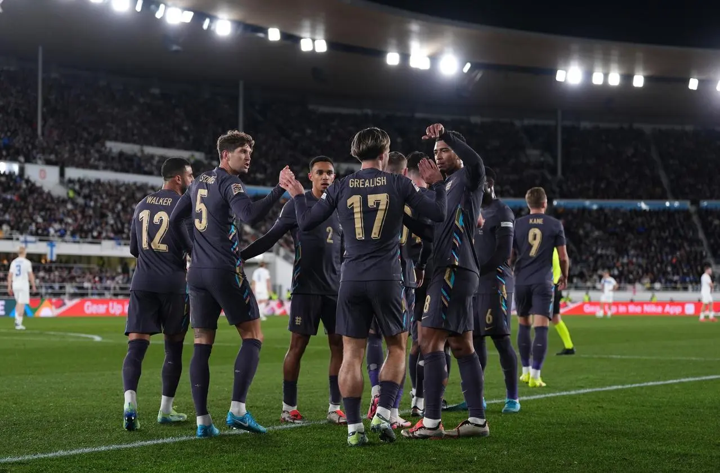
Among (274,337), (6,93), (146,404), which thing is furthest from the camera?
(6,93)

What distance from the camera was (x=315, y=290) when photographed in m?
7.19

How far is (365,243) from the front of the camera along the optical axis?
5828mm

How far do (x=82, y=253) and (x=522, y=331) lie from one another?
2934cm

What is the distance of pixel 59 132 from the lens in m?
41.5

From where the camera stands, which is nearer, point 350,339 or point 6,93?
point 350,339

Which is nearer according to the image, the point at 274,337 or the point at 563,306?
the point at 274,337

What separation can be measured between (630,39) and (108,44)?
23593 mm

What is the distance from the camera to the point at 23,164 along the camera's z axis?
38.5 metres

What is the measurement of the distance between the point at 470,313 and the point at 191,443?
2.21 m

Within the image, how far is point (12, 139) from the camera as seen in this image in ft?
129

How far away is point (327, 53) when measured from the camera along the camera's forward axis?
1597 inches

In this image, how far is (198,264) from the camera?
20.6 feet

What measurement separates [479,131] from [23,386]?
4515 centimetres

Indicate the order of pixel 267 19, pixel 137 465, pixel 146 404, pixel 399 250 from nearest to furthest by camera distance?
pixel 137 465 → pixel 399 250 → pixel 146 404 → pixel 267 19

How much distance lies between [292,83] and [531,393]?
130 feet

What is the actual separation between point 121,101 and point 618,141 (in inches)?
1216

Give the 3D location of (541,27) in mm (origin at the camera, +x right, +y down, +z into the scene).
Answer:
(7605, -8750, 35531)

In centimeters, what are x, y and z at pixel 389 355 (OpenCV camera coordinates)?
(21, 84, 595)

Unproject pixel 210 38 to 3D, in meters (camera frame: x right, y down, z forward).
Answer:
(-6.69, -8.88, 38.00)

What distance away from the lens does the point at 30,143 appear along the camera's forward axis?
39.7m

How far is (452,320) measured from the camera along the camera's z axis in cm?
610

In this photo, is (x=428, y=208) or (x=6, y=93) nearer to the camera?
(x=428, y=208)
